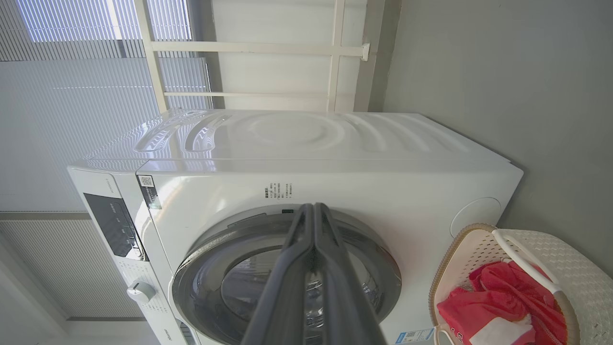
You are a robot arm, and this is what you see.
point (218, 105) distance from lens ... 43.4 inches
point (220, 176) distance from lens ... 14.3 inches
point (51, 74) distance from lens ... 39.9 inches
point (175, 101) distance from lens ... 42.1 inches
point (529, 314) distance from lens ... 12.3 inches
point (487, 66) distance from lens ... 19.9 inches
